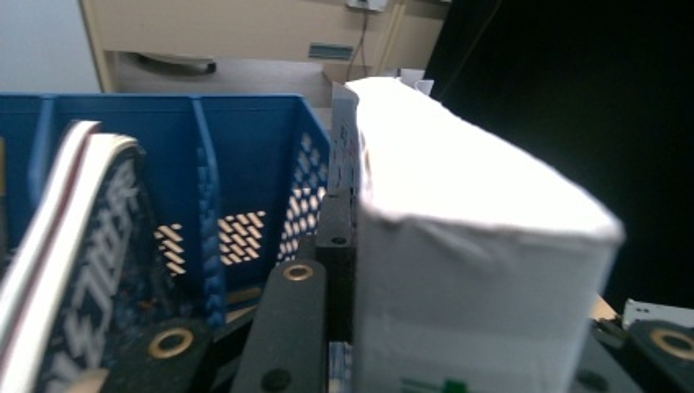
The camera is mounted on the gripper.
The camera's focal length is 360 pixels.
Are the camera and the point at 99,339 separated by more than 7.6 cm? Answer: Yes
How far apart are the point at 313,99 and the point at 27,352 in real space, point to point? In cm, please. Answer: Approx. 200.7 cm
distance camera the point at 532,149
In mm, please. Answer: Approx. 1489 mm
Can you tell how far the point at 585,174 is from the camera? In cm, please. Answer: Approx. 129.7 cm
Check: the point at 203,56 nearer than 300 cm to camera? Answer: Yes
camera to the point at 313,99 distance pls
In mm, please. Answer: Approx. 2037 mm
